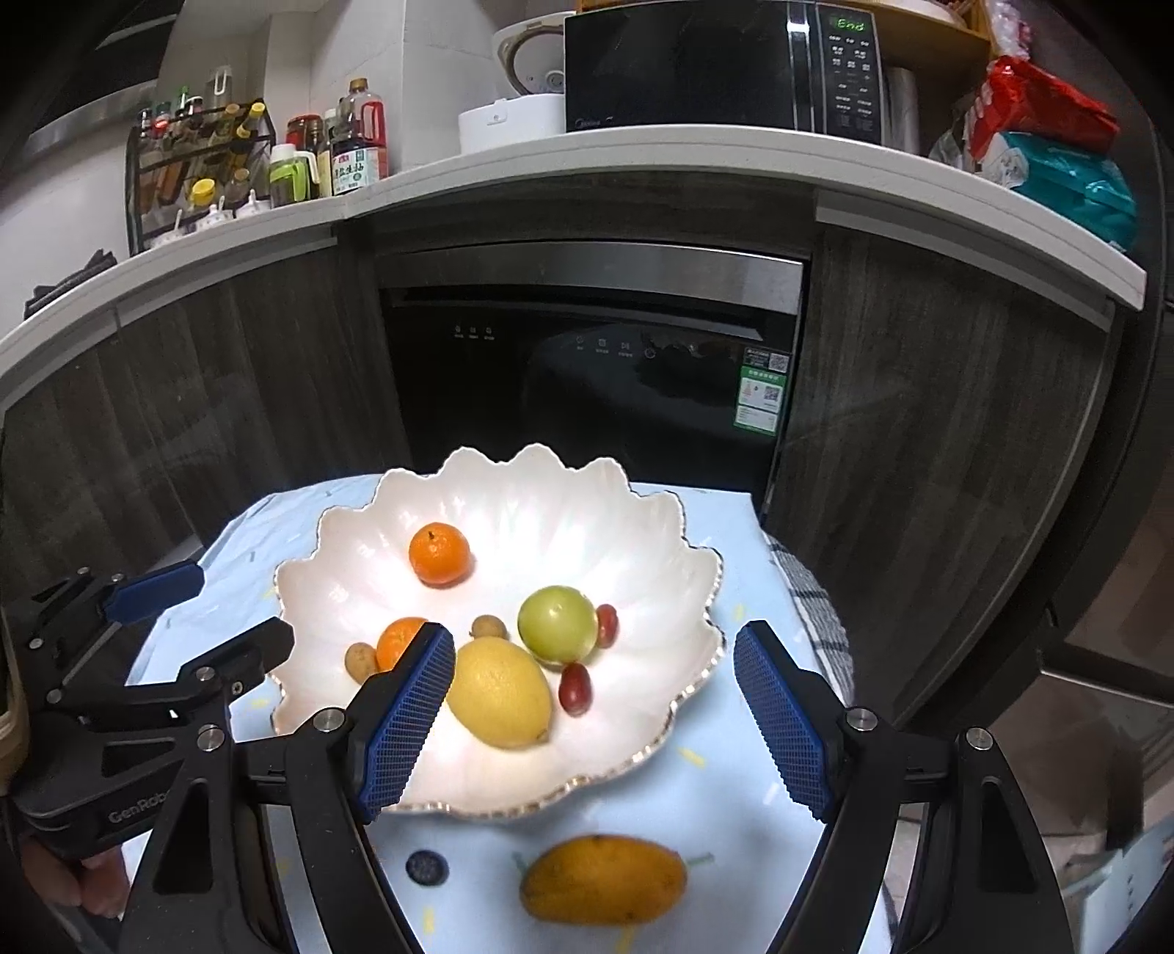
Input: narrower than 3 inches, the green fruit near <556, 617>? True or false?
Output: true
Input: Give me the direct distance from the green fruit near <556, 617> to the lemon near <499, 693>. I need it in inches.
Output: approx. 2.3 inches
